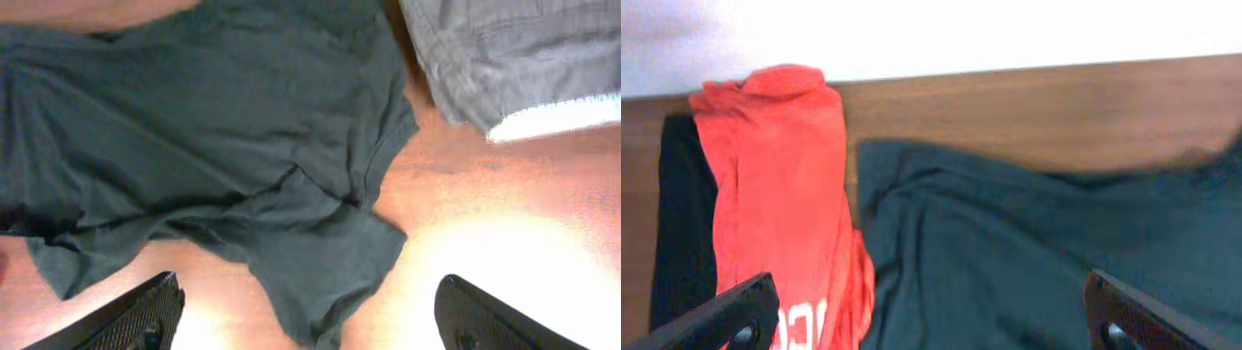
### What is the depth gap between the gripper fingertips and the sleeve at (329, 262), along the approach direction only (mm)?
244

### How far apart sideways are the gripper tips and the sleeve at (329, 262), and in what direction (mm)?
right by 27

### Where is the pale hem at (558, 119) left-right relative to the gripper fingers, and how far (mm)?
right by 266

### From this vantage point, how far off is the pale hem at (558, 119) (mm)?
333

